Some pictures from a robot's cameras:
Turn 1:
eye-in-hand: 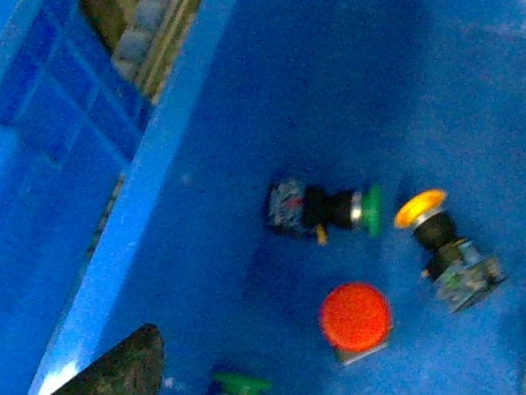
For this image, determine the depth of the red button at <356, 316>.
About 28.7 centimetres.

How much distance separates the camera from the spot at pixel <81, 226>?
About 37.6 centimetres.

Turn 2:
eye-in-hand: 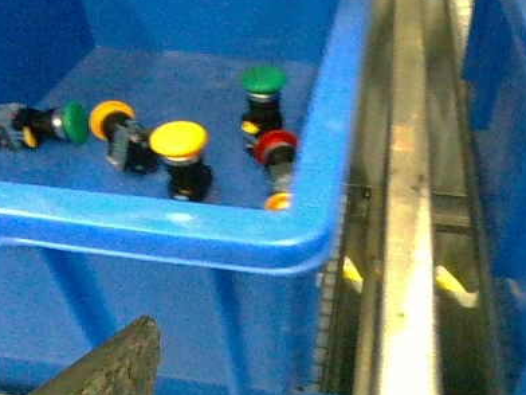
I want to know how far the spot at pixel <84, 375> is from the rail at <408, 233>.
About 31.9 centimetres.

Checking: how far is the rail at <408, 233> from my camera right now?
About 37.3 centimetres.

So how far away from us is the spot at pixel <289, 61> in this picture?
About 64.3 centimetres.

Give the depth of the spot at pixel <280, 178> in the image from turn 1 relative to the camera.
About 40.0 centimetres.

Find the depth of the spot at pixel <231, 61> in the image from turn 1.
About 27.4 centimetres.

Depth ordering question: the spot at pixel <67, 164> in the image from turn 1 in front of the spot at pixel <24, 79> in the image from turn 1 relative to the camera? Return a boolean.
False

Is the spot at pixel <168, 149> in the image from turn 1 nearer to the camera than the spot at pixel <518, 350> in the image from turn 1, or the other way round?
The spot at pixel <168, 149> in the image from turn 1.

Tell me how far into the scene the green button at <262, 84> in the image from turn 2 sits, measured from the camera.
About 50.2 centimetres.

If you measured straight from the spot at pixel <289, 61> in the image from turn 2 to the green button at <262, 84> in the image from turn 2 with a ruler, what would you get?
About 15.5 centimetres.

